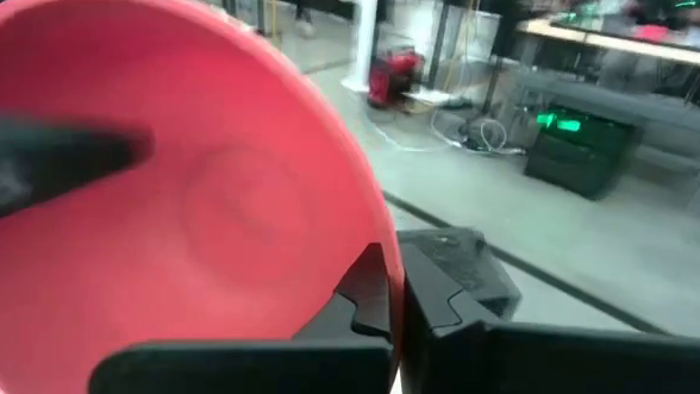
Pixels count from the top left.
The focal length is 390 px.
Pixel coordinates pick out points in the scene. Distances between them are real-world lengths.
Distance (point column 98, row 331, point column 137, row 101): 90 millimetres.
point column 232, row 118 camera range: 131 millimetres.
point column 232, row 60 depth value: 111 millimetres.
